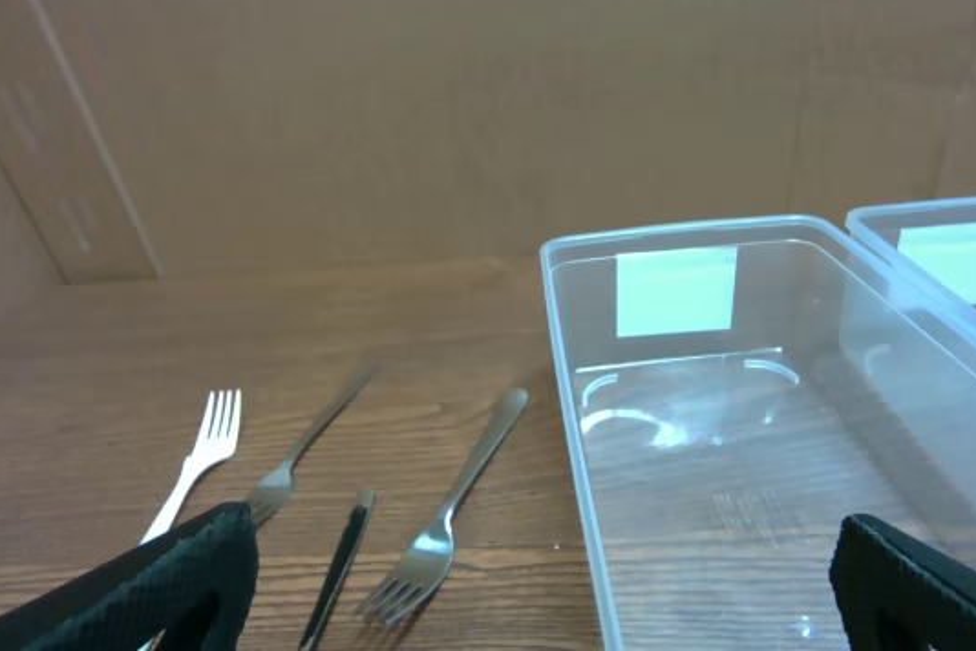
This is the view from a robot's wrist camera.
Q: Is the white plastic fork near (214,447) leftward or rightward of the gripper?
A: Left.
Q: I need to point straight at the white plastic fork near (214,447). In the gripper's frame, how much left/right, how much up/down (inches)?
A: 8.5 inches left, then 6.6 inches down.
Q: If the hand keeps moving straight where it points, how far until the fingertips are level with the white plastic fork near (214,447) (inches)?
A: 9.3 inches.
